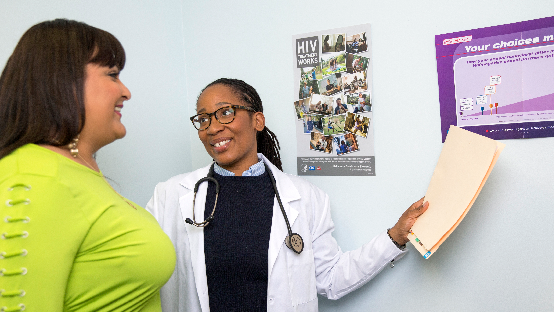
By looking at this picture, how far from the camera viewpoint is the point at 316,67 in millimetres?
1399

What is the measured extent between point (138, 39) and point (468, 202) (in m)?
1.40

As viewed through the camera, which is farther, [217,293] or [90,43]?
[217,293]

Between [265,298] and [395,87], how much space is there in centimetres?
87

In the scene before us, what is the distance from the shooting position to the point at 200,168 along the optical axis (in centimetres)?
142

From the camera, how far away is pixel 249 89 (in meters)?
1.38

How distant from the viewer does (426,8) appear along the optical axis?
3.98ft

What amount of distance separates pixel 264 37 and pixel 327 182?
0.69 meters

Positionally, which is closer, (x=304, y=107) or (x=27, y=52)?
(x=27, y=52)

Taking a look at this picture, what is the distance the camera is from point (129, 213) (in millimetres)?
779

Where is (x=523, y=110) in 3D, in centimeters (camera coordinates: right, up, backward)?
(80, 15, -109)

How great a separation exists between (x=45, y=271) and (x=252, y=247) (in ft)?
2.05

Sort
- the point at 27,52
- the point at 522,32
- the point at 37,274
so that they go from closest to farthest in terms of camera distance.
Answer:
1. the point at 37,274
2. the point at 27,52
3. the point at 522,32

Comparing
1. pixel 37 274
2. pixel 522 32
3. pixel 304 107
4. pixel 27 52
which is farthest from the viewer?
pixel 304 107

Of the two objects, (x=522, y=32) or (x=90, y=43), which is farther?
(x=522, y=32)

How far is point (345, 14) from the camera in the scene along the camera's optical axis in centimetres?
134

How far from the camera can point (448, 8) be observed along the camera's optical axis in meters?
1.18

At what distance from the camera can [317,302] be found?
1.23 meters

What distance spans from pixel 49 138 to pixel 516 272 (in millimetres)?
1381

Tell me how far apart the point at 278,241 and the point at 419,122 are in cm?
66

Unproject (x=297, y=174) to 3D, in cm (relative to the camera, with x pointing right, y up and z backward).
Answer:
(9, -8, -149)

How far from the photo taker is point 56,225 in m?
0.62

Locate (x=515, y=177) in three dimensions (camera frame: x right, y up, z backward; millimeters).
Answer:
(791, -71, -1115)
